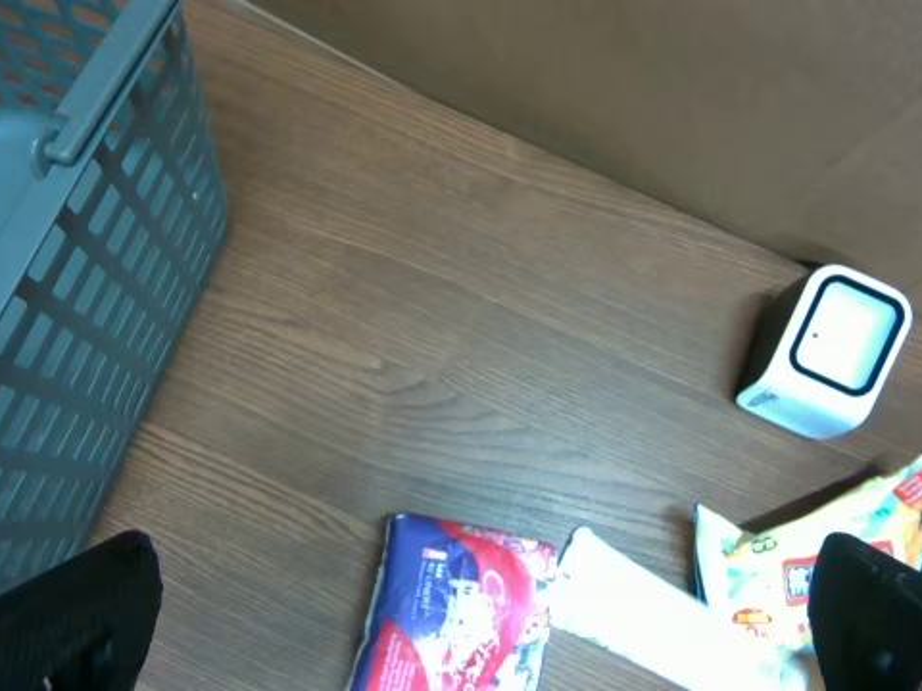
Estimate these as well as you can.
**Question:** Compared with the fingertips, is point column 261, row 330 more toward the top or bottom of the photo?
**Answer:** top

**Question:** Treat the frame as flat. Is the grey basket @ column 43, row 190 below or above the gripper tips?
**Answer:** above

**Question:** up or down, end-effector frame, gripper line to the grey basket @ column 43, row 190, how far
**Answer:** 18mm up

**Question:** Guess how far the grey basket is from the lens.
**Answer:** 253mm

